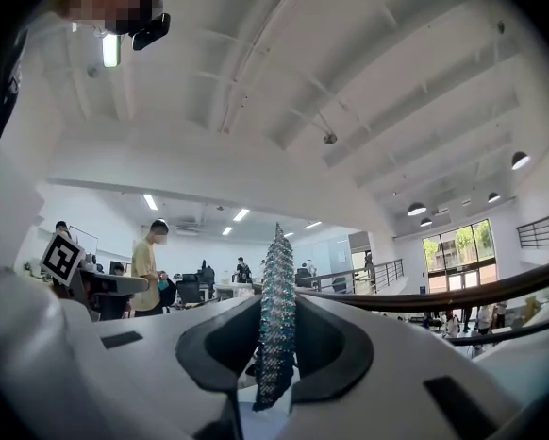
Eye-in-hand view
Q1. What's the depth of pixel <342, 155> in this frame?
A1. ~3363 millimeters.

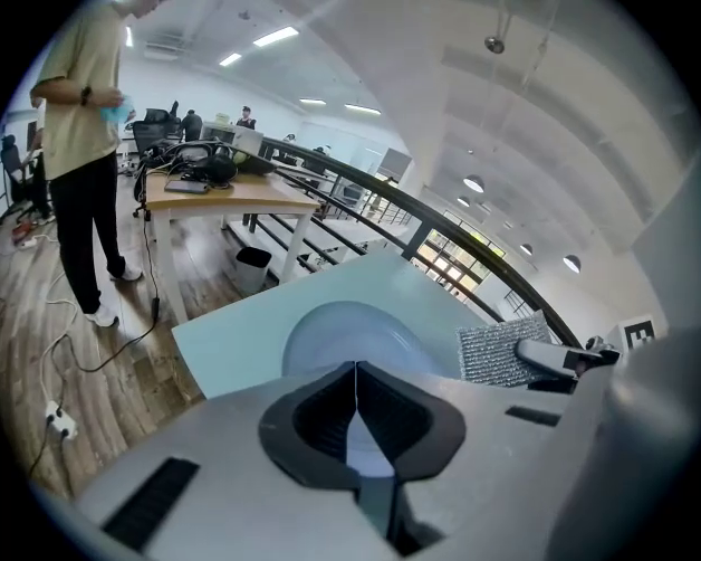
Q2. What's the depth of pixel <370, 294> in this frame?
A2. ~409 millimeters.

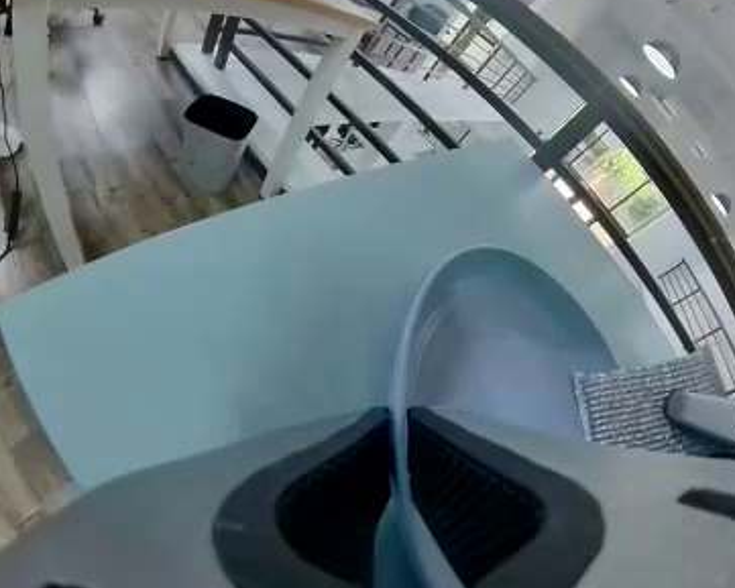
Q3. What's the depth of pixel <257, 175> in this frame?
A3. ~1224 millimeters.

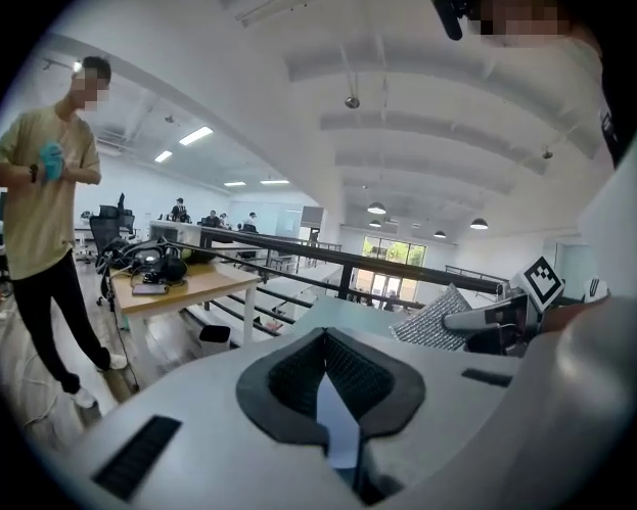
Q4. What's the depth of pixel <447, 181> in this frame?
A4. ~3951 millimeters.

